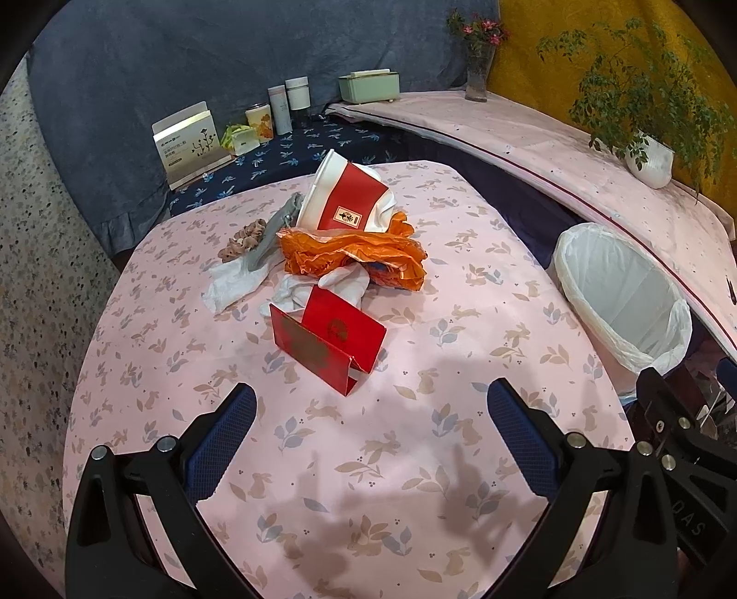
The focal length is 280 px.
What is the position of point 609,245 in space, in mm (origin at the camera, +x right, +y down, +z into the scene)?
(399, -89, 340)

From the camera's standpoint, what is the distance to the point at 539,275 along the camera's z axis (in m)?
0.30

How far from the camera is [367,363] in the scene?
0.775 feet

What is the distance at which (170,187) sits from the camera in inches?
24.58

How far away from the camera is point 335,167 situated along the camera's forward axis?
0.803ft

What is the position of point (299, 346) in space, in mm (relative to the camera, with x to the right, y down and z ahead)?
(-60, 41, 236)

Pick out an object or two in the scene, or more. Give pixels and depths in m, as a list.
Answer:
- red folded card (322, 343): 0.209 m
- pink rabbit-print table (460, 460): 0.185 m

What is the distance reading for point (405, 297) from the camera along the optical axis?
296 millimetres

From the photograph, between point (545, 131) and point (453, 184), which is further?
point (545, 131)

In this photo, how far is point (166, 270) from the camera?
0.38 m

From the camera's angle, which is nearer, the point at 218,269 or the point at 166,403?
the point at 166,403

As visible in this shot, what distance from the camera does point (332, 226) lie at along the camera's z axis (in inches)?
10.69

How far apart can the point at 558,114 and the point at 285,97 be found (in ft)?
3.53

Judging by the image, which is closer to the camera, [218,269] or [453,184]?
[218,269]

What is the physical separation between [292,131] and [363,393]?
99.8 centimetres

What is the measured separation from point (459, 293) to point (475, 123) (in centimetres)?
62.6

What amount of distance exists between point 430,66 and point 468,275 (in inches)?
46.80

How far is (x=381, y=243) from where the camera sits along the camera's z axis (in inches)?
8.68
